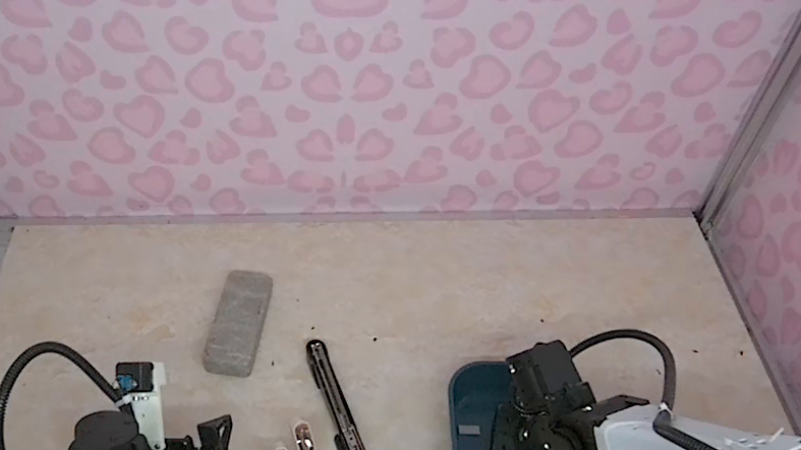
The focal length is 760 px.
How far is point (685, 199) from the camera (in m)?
1.25
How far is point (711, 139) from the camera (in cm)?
116.3
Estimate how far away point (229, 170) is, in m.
1.20
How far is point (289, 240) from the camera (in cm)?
121.1
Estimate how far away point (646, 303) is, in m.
1.13
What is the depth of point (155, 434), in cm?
77.4
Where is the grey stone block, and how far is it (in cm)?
(233, 338), 105.0 cm
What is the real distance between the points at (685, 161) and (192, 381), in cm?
83.6
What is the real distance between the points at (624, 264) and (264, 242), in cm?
56.4
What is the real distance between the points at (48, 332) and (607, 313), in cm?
81.7
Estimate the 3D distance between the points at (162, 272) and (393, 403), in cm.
41.6
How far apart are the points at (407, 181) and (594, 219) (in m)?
0.32
